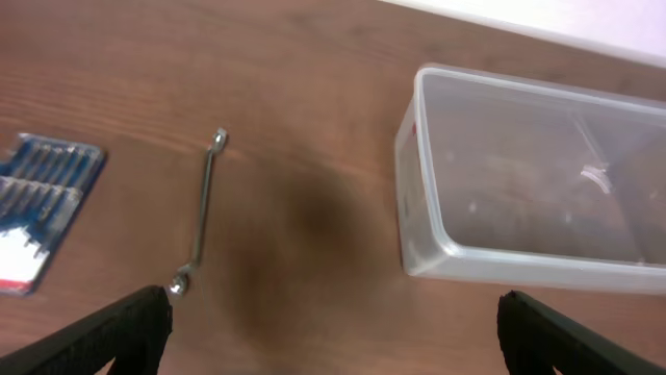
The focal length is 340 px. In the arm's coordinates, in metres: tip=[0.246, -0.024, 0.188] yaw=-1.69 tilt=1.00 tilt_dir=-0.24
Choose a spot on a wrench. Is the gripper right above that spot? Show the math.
Wrench: pixel (179, 285)
Going straight down, the gripper lands at: (286, 357)
Gap right in the picture ≈ -0.091 m
Gap up in the picture ≈ 0.050 m
Picture right, in the arm's axes = (cos(yaw), sin(yaw)) = (cos(-1.69), sin(-1.69)) = (-0.119, -0.993)
Picture up, in the arm's axes = (-sin(yaw), cos(yaw)) = (0.993, -0.119)
Move = gap right × picture right + gap up × picture up = -0.091 × (-0.119, -0.993) + 0.050 × (0.993, -0.119) = (0.060, 0.084) m
New position = tip + move = (0.246, -0.024) + (0.060, 0.084) = (0.306, 0.060) m
Distance to move = √(0.060² + 0.084²) = 0.103 m
Lined up (within 0.02 m)? 0.103 ≥ 0.02, so no
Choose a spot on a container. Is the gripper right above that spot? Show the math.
Container: pixel (531, 156)
Going straight down, the gripper lands at: (286, 357)
Gap right in the picture ≈ 0.284 m
Gap up in the picture ≈ 0.227 m
Picture right, in the arm's axes = (cos(yaw), sin(yaw)) = (cos(-1.69), sin(-1.69)) = (-0.119, -0.993)
Picture up, in the arm's axes = (-sin(yaw), cos(yaw)) = (0.993, -0.119)
Move = gap right × picture right + gap up × picture up = 0.284 × (-0.119, -0.993) + 0.227 × (0.993, -0.119) = (0.192, -0.309) m
New position = tip + move = (0.246, -0.024) + (0.192, -0.309) = (0.438, -0.333) m
Distance to move = √(0.192² + (-0.309)²) = 0.364 m
Lined up (within 0.02 m)? 0.364 ≥ 0.02, so no
